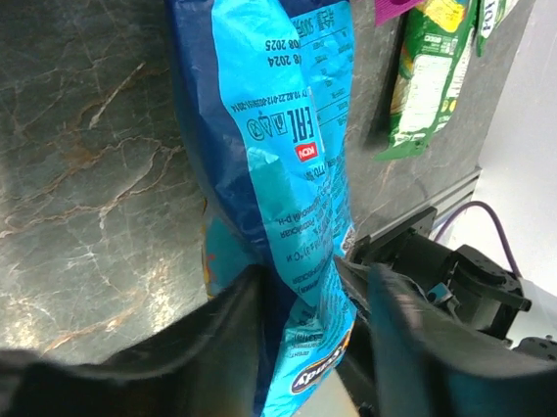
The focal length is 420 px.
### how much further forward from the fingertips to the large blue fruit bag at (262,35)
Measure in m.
0.042 meters

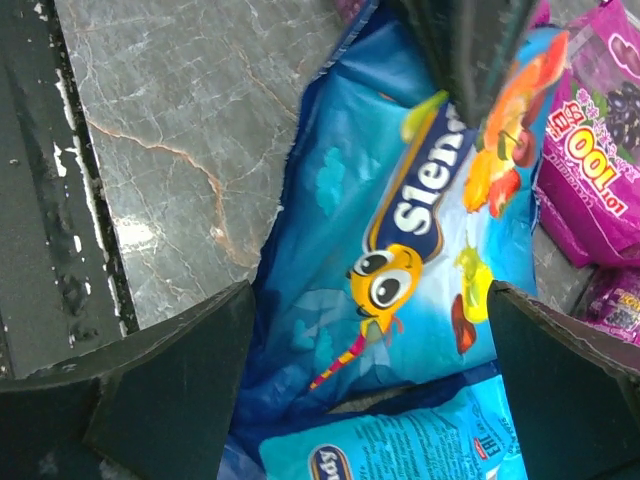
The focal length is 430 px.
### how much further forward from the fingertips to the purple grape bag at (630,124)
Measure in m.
0.159 meters

